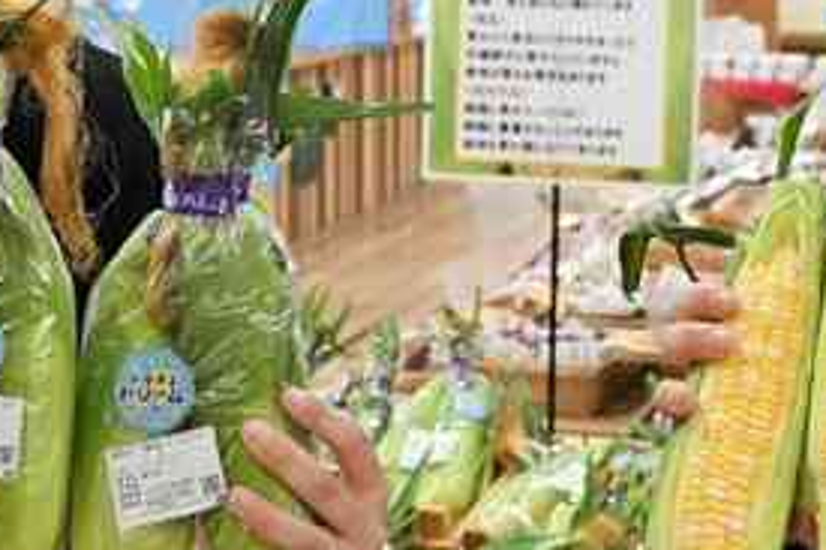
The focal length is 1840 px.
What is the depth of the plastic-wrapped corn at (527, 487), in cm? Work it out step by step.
Opposite edges: (463, 533), (591, 445)
True size: about 22.1 cm
Size in pixels = sqrt((591 - 463)^2 + (533 - 445)^2) = 155 px
Depth = focal length * true size / size in pixels = 1840 * 22.1 / 155 = 262.3 cm
